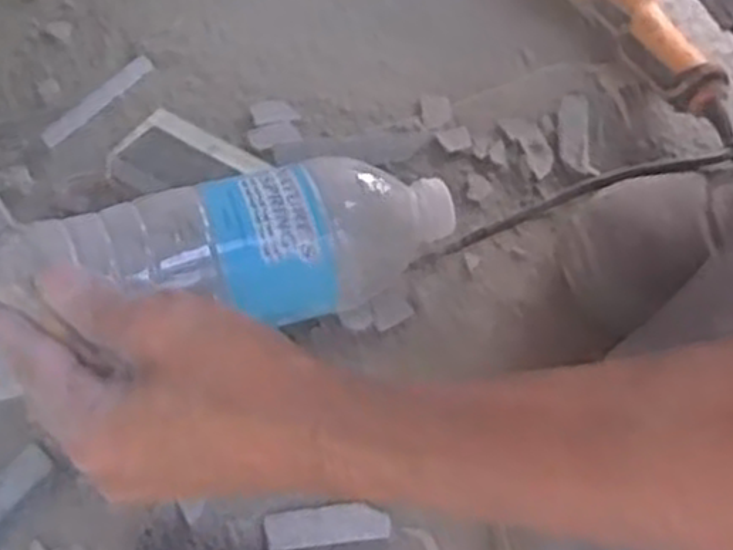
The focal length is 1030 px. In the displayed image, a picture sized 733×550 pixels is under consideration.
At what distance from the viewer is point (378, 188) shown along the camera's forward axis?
52.4 cm

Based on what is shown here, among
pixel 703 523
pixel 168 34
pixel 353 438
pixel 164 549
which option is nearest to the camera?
pixel 703 523

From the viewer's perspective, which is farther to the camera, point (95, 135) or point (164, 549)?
point (95, 135)

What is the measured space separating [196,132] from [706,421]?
35.9 centimetres

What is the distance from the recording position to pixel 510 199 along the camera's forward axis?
0.601 m

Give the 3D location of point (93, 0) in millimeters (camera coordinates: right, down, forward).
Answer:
(-187, -188, 684)

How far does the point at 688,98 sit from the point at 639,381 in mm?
350

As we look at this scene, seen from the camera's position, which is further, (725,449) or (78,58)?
(78,58)

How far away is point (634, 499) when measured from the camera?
1.044ft

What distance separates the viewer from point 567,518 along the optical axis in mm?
329

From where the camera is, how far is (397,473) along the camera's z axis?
0.342 m

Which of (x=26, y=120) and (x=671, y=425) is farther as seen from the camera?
(x=26, y=120)

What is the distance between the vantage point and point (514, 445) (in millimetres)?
334

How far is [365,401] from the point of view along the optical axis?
0.352 m

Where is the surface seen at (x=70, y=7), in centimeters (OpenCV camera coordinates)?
(-20.1, -18.1, 67.8)

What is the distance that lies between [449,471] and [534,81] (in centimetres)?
39.1

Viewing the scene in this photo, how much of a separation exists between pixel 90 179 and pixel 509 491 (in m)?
0.343

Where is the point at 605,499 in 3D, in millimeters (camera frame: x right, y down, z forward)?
(72, 68, 321)

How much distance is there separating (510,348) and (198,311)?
0.743 feet

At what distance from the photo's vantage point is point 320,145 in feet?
1.998

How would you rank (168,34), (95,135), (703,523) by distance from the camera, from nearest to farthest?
1. (703,523)
2. (95,135)
3. (168,34)

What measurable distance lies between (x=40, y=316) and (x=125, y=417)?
2.84 inches

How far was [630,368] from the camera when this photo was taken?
0.342m
